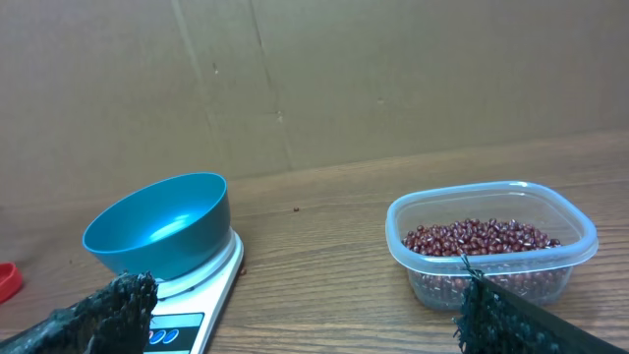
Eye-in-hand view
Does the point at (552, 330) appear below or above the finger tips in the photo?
The point at (552, 330) appears below the finger tips in the photo.
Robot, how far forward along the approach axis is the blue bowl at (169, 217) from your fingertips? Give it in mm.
It's 314 mm.
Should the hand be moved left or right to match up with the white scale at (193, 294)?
Confirmed: left.
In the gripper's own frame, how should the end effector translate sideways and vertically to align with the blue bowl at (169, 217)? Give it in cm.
Move 20.5 cm left and 17.2 cm down.
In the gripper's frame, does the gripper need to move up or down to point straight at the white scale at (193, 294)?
You'd move down.
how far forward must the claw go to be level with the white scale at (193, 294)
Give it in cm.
Around 19.0 cm forward.
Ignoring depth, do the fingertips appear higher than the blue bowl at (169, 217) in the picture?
No.
